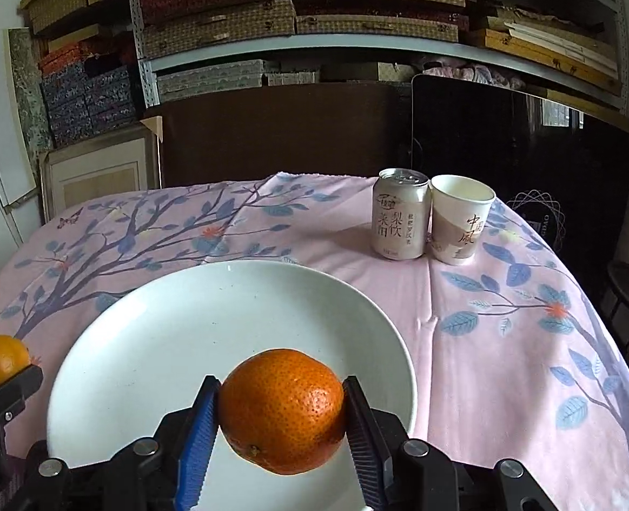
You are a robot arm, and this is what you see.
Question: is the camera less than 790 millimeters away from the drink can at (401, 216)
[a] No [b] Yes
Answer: b

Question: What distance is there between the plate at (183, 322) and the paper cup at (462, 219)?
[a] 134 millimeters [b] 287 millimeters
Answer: b

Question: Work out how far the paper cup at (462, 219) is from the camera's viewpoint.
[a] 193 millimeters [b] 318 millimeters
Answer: b

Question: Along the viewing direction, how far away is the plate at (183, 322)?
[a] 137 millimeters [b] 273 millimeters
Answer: b

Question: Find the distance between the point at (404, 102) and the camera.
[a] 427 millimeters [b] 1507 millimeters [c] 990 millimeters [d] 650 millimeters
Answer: c

